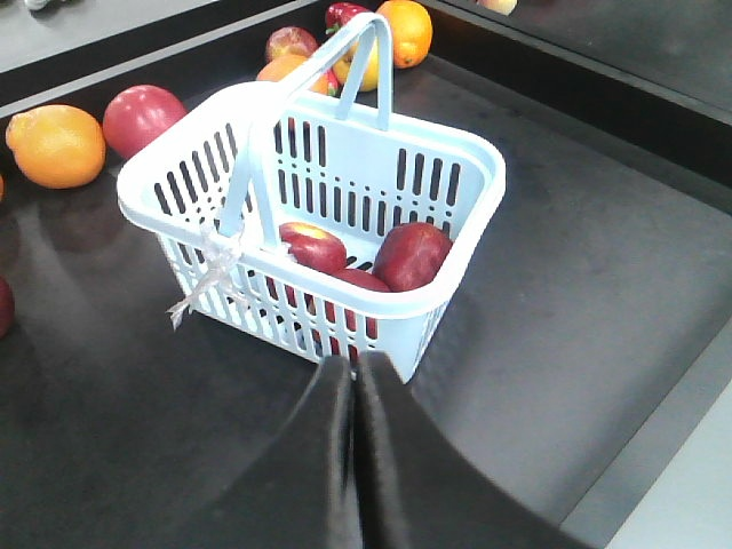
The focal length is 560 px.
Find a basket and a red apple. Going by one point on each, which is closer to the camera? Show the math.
Basket: at (265, 154), depth ≈ 33.0 cm
Red apple: at (413, 252), depth ≈ 47.8 cm
Compare the depths: 33.0 < 47.8
Closer to the camera: basket
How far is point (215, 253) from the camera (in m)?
0.376
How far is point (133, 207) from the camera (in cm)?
41.0
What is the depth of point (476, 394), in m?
0.467
